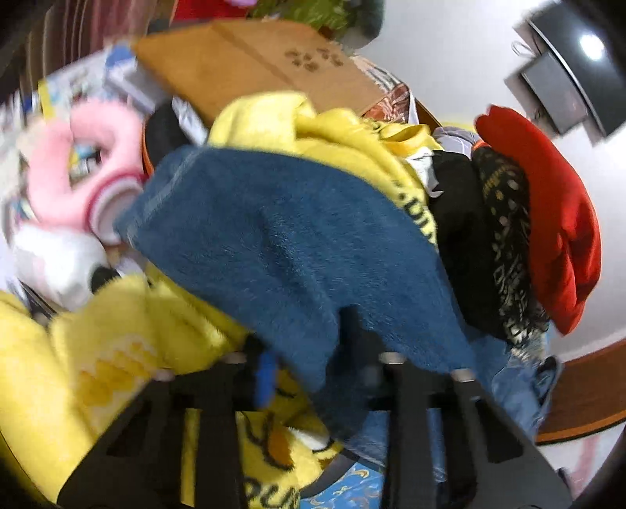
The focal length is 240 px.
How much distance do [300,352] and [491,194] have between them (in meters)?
0.202

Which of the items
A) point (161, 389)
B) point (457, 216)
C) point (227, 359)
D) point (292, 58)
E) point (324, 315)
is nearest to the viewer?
point (161, 389)

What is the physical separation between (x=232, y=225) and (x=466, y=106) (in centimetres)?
137.9

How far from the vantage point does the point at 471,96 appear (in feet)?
2.765

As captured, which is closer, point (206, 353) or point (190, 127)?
point (206, 353)

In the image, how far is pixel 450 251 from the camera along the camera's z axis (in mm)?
198

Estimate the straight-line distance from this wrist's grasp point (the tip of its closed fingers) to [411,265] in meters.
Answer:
0.066

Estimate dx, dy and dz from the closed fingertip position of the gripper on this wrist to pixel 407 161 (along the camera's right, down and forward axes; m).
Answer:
(0.090, -0.122, 0.074)

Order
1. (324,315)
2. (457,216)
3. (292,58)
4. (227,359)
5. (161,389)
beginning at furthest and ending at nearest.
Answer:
(292,58) > (457,216) > (324,315) > (227,359) > (161,389)

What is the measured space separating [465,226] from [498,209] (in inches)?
1.46

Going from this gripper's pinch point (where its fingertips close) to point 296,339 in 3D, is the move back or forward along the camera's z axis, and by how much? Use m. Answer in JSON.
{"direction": "back", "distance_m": 0.040}

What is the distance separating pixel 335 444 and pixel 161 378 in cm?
10.7

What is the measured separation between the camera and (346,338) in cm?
9.2

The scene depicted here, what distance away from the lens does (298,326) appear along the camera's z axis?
93mm

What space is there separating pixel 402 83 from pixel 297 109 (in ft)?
2.156

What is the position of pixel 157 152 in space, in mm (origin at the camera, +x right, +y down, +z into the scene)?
(-158, -101, 190)

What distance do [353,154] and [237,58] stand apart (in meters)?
0.246

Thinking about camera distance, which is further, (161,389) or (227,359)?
(227,359)

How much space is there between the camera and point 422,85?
969 mm

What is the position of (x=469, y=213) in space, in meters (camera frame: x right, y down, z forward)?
(0.139, -0.034, 0.180)

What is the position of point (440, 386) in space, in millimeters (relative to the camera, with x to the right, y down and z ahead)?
(41, 44, 61)

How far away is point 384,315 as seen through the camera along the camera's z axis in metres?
0.120

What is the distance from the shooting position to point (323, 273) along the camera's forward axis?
10.9 cm

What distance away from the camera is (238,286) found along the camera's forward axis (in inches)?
3.66

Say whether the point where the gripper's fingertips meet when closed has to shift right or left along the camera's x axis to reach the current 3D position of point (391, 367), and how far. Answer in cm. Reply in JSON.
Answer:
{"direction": "right", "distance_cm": 2.6}

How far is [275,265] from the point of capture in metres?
0.100

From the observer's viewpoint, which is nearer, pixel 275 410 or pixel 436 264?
pixel 275 410
